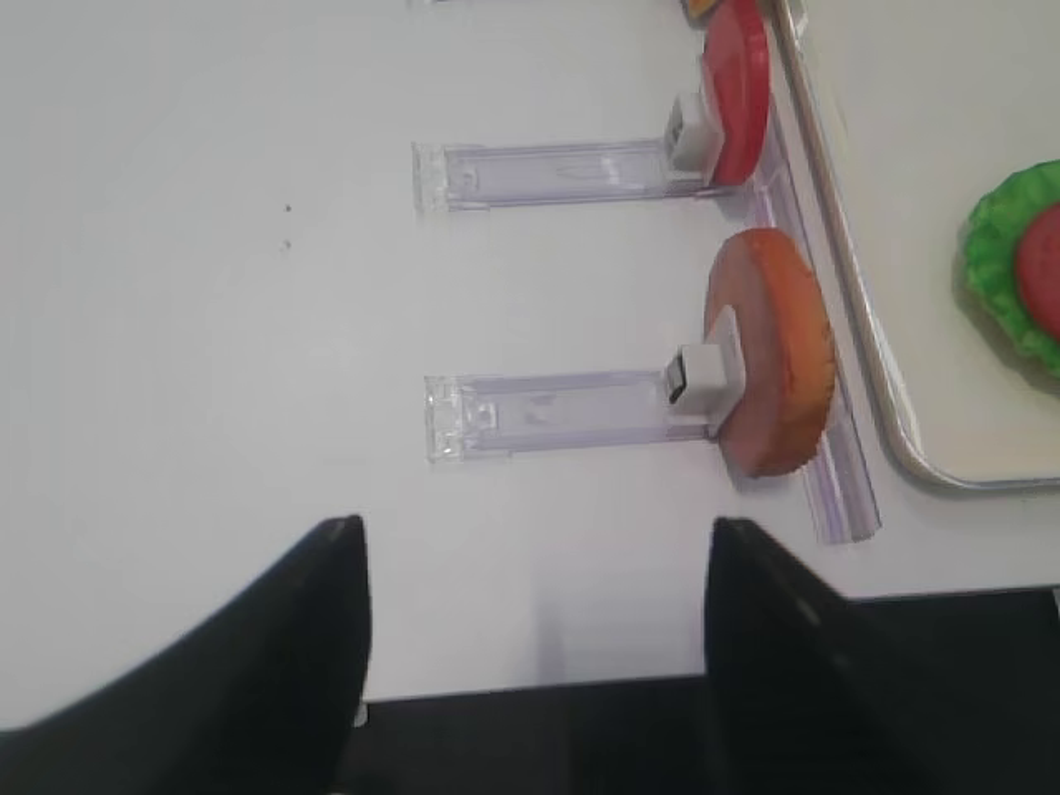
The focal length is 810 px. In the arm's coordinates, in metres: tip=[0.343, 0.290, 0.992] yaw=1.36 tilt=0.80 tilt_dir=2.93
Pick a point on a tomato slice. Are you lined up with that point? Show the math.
Tomato slice: at (737, 91)
Where the gripper would land, going straight down: (533, 663)
Offset right in the image ≈ 0.091 m
Offset up in the image ≈ 0.227 m
Image right, in the arm's axes = (cos(yaw), sin(yaw)) = (cos(1.36), sin(1.36)) = (0.209, 0.978)
Image up, in the arm's axes = (-sin(yaw), cos(yaw)) = (-0.978, 0.209)
Move = offset right · image right + offset up · image up = 0.091 · (0.209, 0.978) + 0.227 · (-0.978, 0.209) = (-0.203, 0.136) m
New position = tip + move = (0.343, 0.290) + (-0.203, 0.136) = (0.140, 0.426) m
Distance to move = √((-0.203)² + 0.136²) = 0.244 m
Lined up (within 0.02 m)? 0.244 ≥ 0.02, so no
